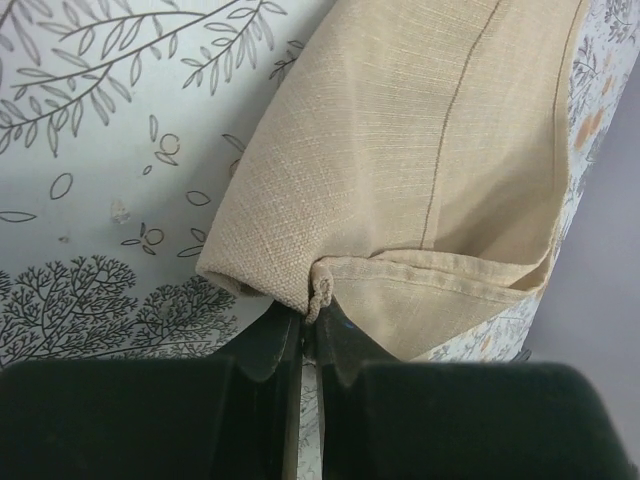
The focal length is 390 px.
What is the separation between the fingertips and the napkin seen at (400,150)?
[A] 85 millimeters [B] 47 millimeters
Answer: [A] 85 millimeters
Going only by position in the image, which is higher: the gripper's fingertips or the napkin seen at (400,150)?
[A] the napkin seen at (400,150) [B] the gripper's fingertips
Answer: [A] the napkin seen at (400,150)
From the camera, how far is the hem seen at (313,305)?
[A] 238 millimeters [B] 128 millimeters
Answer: [B] 128 millimeters
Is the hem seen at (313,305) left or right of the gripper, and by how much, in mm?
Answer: right: 2 millimeters
